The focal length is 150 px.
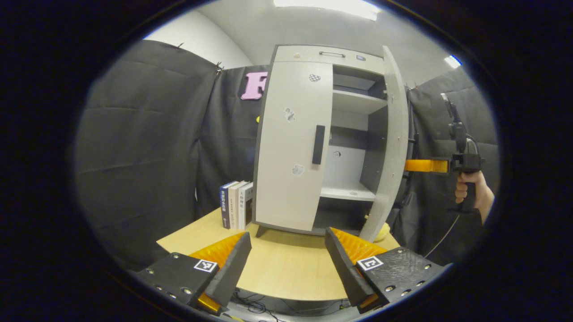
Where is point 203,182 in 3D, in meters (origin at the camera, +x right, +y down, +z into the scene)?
(-0.697, 0.183, 1.069)

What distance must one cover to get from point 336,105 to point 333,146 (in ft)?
0.850

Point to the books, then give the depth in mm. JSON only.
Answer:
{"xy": [234, 209], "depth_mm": 661}

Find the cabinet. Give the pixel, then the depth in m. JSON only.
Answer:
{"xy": [313, 138], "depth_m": 0.500}

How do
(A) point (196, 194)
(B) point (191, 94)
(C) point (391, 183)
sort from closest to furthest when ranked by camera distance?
(C) point (391, 183) < (B) point (191, 94) < (A) point (196, 194)

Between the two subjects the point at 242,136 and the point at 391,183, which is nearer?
the point at 391,183

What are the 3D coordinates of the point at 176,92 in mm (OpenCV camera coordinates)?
(-797, -587, 687)

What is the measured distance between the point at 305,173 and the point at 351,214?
1.448ft

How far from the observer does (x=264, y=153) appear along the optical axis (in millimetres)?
541

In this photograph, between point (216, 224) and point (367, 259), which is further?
point (216, 224)

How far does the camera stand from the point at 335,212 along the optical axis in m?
0.728

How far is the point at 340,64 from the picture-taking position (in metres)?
0.429

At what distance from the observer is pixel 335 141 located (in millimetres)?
756

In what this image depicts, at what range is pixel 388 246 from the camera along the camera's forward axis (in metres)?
0.487

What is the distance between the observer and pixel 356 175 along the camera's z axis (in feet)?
2.507

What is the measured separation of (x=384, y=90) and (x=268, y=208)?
0.758m

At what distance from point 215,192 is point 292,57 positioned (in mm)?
1194

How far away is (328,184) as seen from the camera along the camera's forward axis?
68.4cm

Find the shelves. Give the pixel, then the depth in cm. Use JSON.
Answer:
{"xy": [354, 100], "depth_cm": 52.4}

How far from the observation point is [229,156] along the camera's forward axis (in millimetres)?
1073

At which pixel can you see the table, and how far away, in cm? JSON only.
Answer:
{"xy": [277, 264], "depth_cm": 44.6}
